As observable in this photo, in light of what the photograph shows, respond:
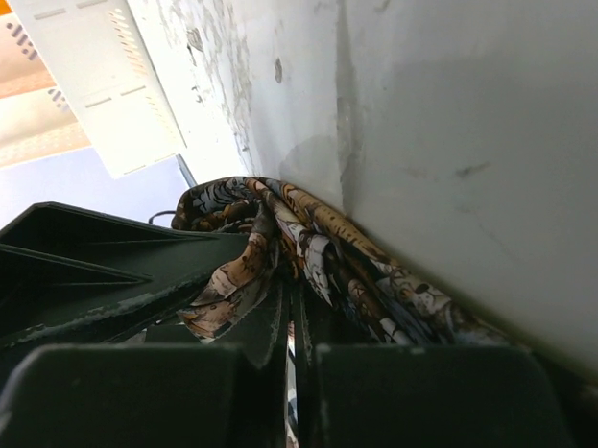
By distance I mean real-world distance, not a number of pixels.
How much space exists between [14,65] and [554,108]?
677 millimetres

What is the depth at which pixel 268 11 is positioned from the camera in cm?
8.0

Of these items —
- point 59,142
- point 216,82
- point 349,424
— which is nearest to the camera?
point 349,424

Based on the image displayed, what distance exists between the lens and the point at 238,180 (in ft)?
0.483

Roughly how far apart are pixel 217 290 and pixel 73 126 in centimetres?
57.6

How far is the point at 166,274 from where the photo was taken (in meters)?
0.118

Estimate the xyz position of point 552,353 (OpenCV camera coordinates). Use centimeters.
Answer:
(3.2, 1.7, 4.8)

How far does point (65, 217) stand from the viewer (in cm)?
13.2

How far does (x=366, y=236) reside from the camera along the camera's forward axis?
8.4 cm

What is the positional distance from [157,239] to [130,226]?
0.011 meters

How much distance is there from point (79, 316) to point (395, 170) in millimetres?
90

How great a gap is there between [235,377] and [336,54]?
5.3 cm

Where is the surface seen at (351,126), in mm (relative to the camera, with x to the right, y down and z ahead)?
(10, -18, 69)

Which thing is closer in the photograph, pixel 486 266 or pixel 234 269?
pixel 486 266

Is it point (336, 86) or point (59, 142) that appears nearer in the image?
point (336, 86)

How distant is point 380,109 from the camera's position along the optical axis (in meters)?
0.058

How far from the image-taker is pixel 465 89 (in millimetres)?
42

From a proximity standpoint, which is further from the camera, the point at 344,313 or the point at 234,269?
the point at 234,269

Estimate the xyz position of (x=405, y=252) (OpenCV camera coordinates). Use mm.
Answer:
(20, 5, 71)

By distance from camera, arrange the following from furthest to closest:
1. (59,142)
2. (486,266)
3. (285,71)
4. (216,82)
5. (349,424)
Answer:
(59,142) > (216,82) > (285,71) > (486,266) > (349,424)

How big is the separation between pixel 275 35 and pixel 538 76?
0.201ft

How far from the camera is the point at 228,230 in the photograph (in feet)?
0.489

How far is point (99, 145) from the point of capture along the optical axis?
1.286 ft
